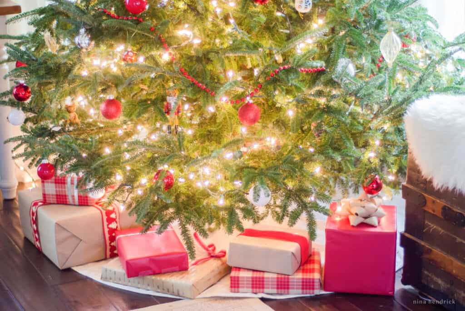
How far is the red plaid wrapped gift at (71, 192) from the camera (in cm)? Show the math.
Opposite edges: (41, 188), (104, 191)
Actual span ≈ 21.6 cm
Apparent span = √((104 - 41)² + (191 - 188)²) = 63 px
Focal length ≈ 1120 px
Depth = focal length × actual span / apparent span = 1120 × 21.6 / 63 = 384.0 cm
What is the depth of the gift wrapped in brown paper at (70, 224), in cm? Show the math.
Opposite edges: (17, 195), (136, 225)
Actual span ≈ 41.4 cm
Apparent span = √((136 - 17)² + (225 - 195)²) = 123 px
Depth = focal length × actual span / apparent span = 1120 × 41.4 / 123 = 377.0 cm
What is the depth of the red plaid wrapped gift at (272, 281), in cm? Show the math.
Opposite edges: (230, 274), (321, 270)
Actual span ≈ 29.0 cm
Apparent span = √((321 - 230)² + (274 - 270)²) = 91 px
Depth = focal length × actual span / apparent span = 1120 × 29.0 / 91 = 356.9 cm
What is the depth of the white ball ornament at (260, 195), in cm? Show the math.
Opposite edges: (247, 196), (271, 196)
Actual span ≈ 6.9 cm
Apparent span = 271 - 247 = 24 px
Depth = focal length × actual span / apparent span = 1120 × 6.9 / 24 = 322.0 cm
